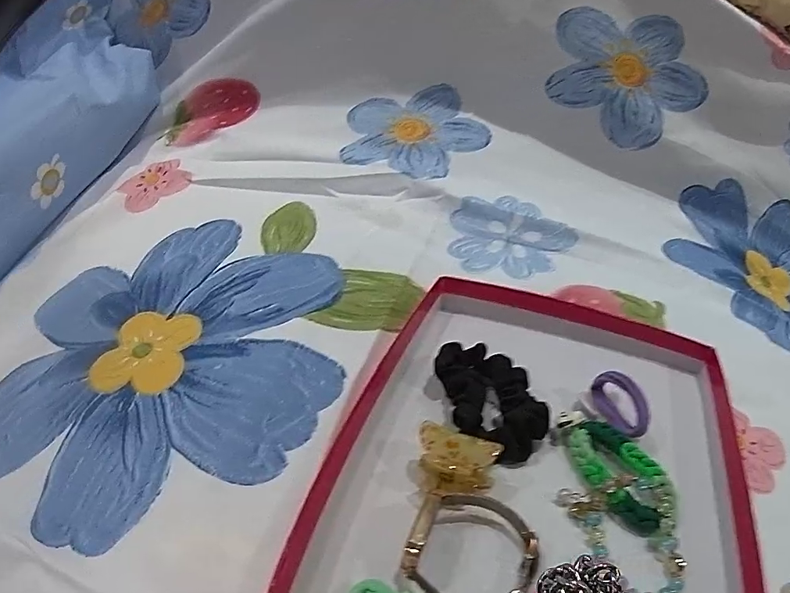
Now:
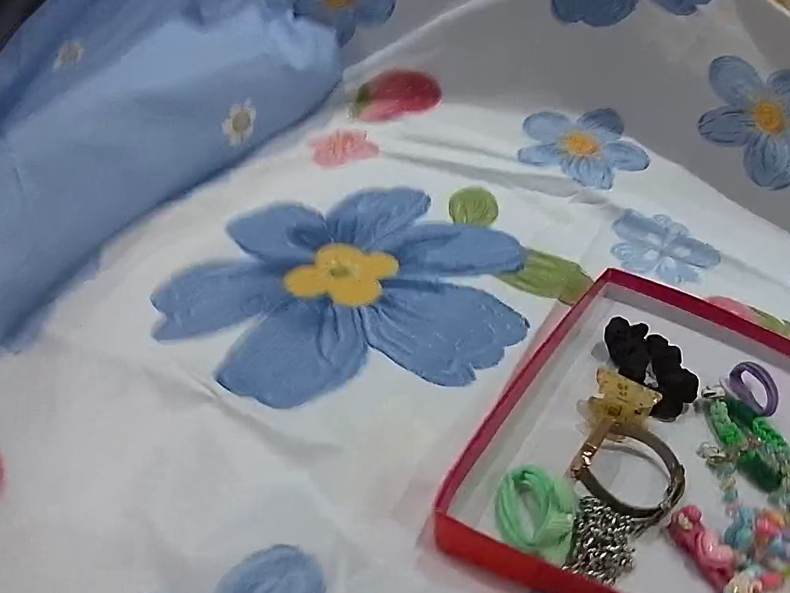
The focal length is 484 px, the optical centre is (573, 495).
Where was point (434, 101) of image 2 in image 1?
[253, 108]
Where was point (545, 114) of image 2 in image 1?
[371, 102]
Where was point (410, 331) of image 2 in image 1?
[212, 416]
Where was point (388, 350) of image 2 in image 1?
[189, 450]
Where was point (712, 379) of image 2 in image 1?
[569, 399]
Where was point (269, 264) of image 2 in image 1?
[76, 357]
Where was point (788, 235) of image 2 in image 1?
[657, 196]
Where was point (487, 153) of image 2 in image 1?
[306, 159]
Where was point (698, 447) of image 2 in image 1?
[555, 495]
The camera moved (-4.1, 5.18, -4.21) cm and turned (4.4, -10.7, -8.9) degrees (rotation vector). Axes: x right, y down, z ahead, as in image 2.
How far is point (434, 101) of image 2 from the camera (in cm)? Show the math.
In image 1: (253, 108)
Lens distortion: too large to triangulate
Estimated depth ~ 41.7 cm
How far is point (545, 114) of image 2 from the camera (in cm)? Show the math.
In image 1: (371, 102)
Lens distortion: too large to triangulate
Estimated depth ~ 43.0 cm
